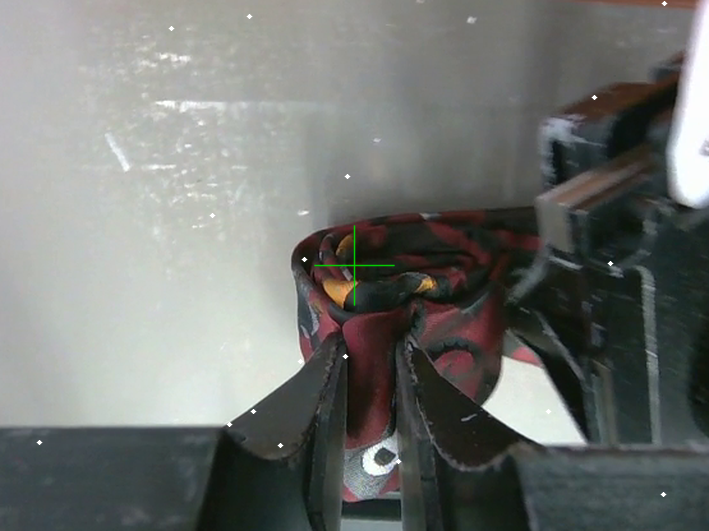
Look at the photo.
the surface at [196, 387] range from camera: 248 mm
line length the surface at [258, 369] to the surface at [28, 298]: 111 mm
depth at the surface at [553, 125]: 95 mm
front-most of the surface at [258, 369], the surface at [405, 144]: the surface at [405, 144]
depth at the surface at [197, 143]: 194 mm
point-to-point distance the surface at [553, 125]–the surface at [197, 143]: 141 mm
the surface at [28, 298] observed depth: 232 mm
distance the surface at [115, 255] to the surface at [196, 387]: 75 mm
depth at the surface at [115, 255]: 219 mm
